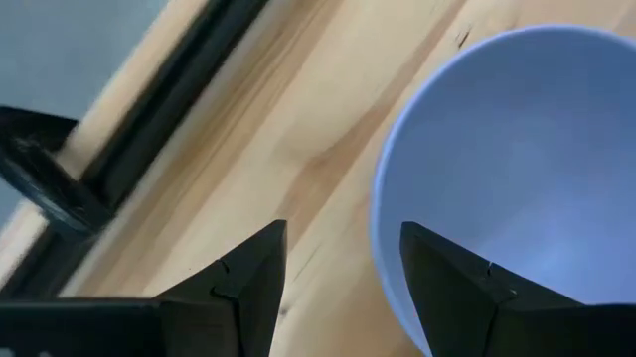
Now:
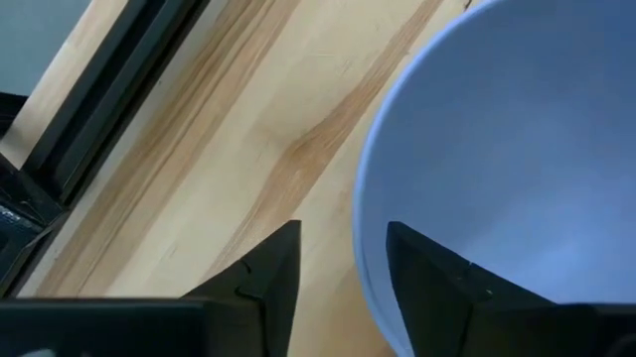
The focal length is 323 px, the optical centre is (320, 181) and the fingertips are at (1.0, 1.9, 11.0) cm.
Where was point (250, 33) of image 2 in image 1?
[277, 64]
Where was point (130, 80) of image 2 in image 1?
[174, 107]
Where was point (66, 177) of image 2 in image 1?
[115, 187]
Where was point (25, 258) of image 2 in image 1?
[73, 259]
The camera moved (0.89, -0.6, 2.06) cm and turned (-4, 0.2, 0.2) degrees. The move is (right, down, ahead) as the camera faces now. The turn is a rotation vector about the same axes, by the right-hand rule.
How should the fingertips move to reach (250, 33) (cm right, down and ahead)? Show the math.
In image 1: (277, 64)
Lens distortion: small
Without the rotation = (277, 64) rotated by (4, -0.2, -0.2) degrees = (274, 38)
Shift in x = 274 - 250 = 24 px
Pixels from centre = 274 - 320 = -46 px
Depth = (focal length * move right - pixels from centre * move ahead) / shift = (323 * 0.89 - (-46) * 2.06) / 24 = (287.47 - (-94.76)) / 24 = 382.23 / 24 = 15.9 cm
Right of the camera = (x - centre x) * depth / focal length = (250 - 320) * 15.9 / 323 = -3.4 cm
Down from the camera = (y - centre y) * depth / focal length = (33 - 181) * 15.9 / 323 = -7.3 cm
Offset = (right, down, depth) - fingertips = (-3.4, -7.3, 15.9) - (1.0, 1.9, 11.0) = (-4.4, -9.2, 4.9) cm
Between the fingers? no
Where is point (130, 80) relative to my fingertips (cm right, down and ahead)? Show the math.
In image 1: (174, 107)
Lens distortion: small
Without the rotation = (174, 107) rotated by (4, -0.2, -0.2) degrees = (170, 83)
Shift in x = 170 - 130 = 40 px
Pixels from centre = 170 - 320 = -150 px
Depth = (focal length * move right - pixels from centre * move ahead) / shift = (323 * 0.89 - (-150) * 2.06) / 40 = (287.47 - (-309)) / 40 = 596.47 / 40 = 14.9 cm
Right of the camera = (x - centre x) * depth / focal length = (130 - 320) * 14.9 / 323 = -8.8 cm
Down from the camera = (y - centre y) * depth / focal length = (80 - 181) * 14.9 / 323 = -4.7 cm
Offset = (right, down, depth) - fingertips = (-8.8, -4.7, 14.9) - (1.0, 1.9, 11.0) = (-9.8, -6.6, 3.9) cm
Between the fingers? no
